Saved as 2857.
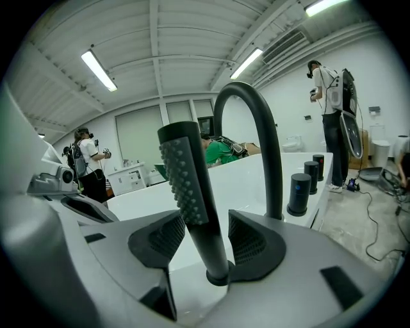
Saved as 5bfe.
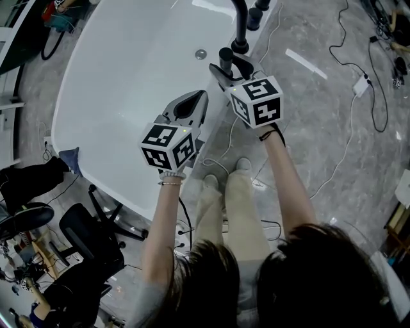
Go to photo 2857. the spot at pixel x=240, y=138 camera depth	3.74 meters
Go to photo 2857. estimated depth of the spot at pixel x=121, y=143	2.62 meters
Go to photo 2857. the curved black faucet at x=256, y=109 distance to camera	0.11 meters
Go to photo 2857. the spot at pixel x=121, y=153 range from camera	2.64 meters
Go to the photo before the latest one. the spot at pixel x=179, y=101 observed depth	3.01 meters
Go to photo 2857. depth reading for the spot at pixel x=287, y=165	0.71 meters
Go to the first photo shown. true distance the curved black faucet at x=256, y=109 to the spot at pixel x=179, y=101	3.75 meters
